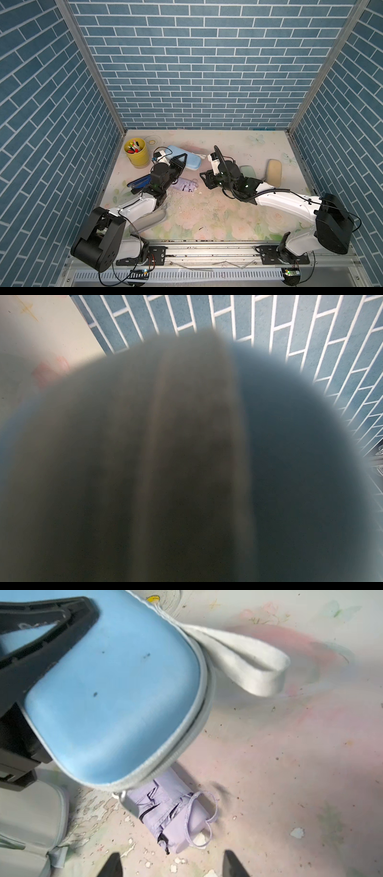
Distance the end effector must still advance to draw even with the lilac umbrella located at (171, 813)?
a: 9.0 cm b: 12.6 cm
b: 12.6 cm

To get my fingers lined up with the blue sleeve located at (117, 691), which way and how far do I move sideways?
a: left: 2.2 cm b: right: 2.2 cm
a: left: 2.2 cm

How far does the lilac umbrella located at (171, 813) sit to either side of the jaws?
right: 0.5 cm

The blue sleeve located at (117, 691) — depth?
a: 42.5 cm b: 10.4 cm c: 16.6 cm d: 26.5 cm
b: 10.4 cm

